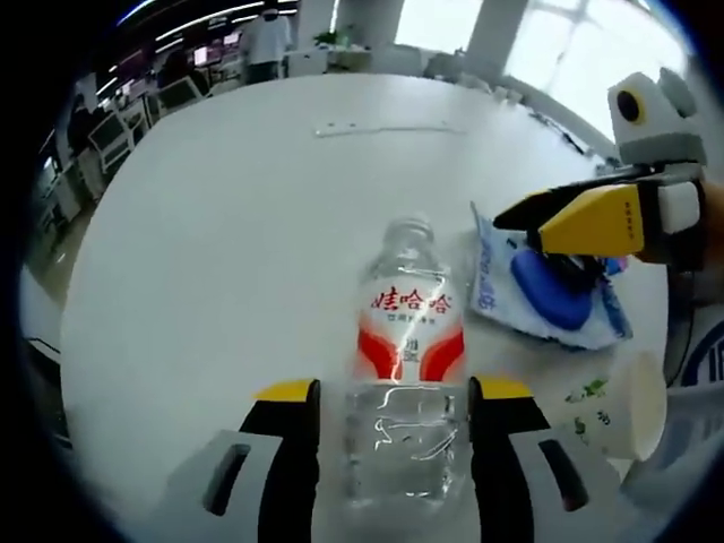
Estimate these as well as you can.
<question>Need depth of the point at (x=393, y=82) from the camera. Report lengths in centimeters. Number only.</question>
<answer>59.6</answer>
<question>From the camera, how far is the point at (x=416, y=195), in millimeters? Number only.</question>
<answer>236</answer>
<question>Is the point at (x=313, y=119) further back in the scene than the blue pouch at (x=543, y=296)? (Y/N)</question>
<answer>Y</answer>
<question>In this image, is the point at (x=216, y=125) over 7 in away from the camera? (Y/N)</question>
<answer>Y</answer>
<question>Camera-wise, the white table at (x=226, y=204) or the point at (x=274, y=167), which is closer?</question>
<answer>white table at (x=226, y=204)</answer>
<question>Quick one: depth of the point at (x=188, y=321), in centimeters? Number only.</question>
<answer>13.0</answer>
